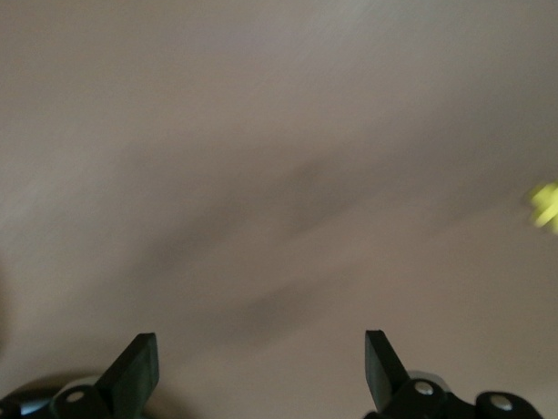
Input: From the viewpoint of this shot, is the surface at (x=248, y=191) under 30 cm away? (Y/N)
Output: Y
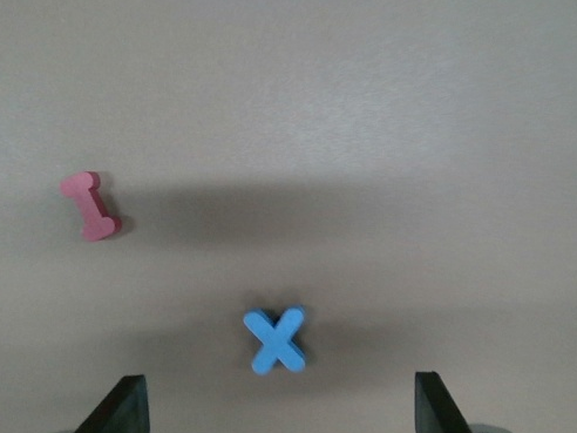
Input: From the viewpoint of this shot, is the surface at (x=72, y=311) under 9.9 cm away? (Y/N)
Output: N
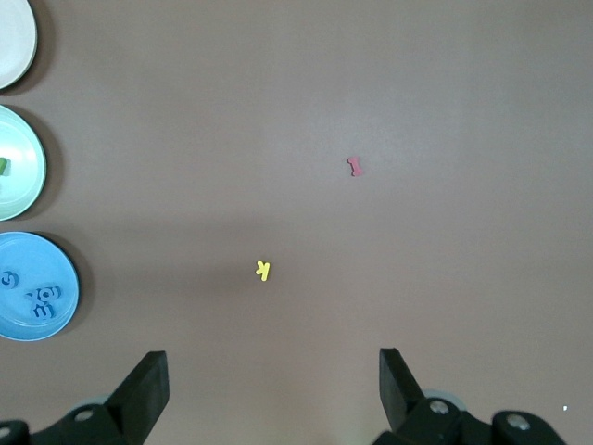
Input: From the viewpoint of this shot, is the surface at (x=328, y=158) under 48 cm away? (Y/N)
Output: N
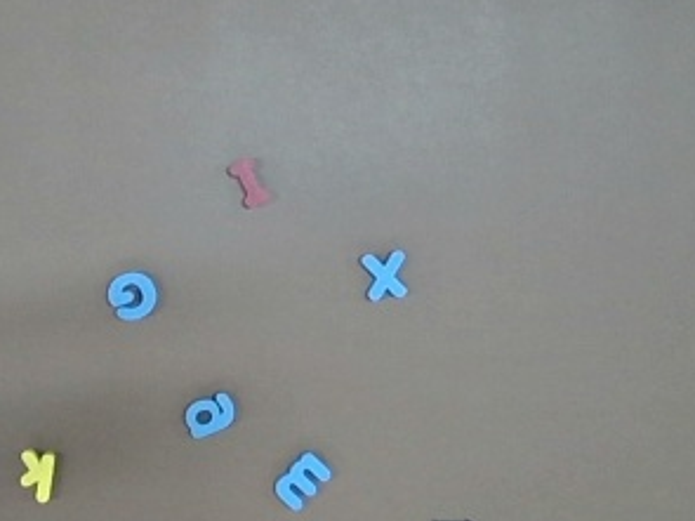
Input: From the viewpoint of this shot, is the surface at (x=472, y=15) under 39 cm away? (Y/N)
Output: N
